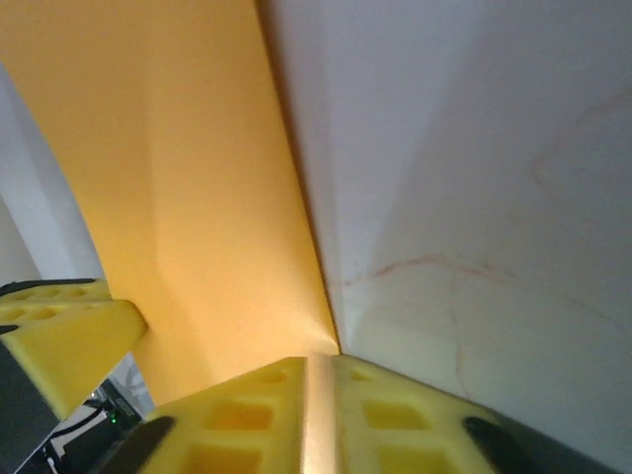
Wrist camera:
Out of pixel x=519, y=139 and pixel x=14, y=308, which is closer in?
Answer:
Pretty sure it's pixel x=519, y=139.
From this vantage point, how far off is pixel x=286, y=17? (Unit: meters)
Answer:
Close to 0.065 m.
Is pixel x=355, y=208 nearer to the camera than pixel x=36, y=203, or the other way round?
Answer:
Pixel x=355, y=208 is in front.
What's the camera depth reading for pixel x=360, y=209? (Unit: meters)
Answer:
It's roughly 0.070 m from the lens.
